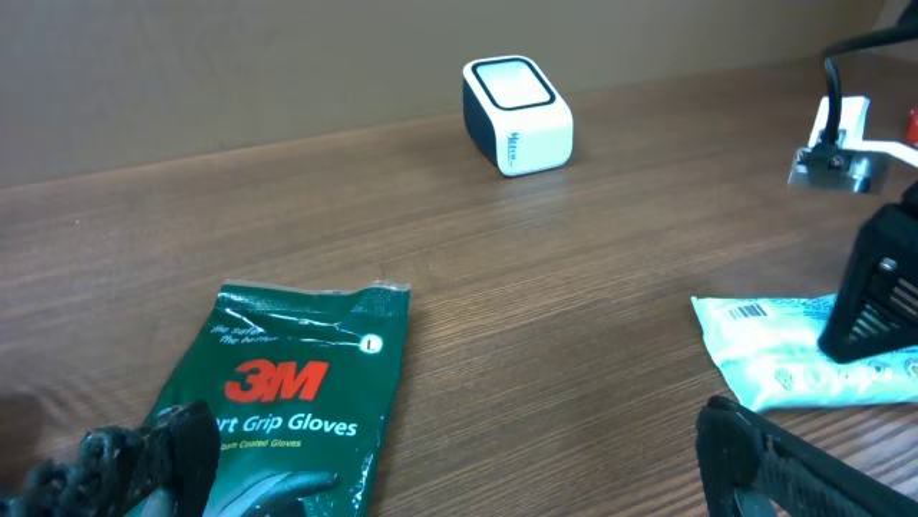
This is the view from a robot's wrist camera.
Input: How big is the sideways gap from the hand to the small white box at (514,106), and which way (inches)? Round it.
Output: right by 2 inches
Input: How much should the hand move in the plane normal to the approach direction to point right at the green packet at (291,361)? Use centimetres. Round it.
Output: left by 10 centimetres, down by 11 centimetres
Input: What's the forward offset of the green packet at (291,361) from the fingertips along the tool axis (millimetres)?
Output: 153 millimetres
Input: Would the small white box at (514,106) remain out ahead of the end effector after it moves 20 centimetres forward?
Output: yes
